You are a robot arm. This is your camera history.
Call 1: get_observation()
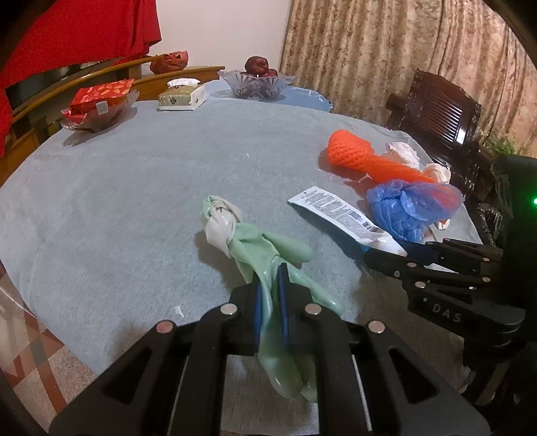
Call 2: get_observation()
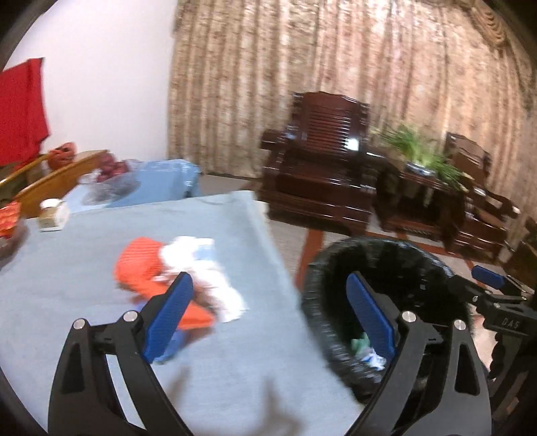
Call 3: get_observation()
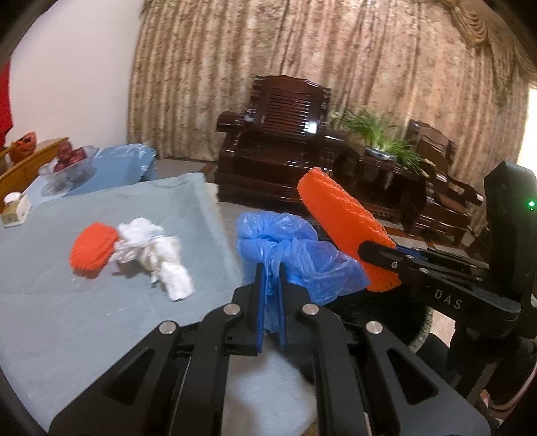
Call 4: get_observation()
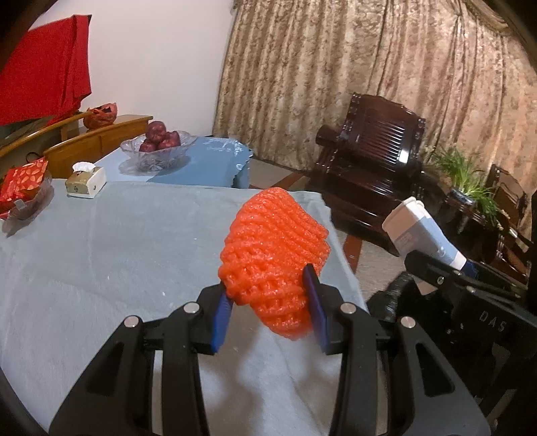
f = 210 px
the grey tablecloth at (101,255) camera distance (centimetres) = 27.1
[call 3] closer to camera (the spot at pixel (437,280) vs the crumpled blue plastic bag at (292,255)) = spot at pixel (437,280)
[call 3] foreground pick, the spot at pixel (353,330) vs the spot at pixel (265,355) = spot at pixel (353,330)
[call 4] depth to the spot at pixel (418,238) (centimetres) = 12.6
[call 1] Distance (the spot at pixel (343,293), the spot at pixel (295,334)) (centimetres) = 9.8
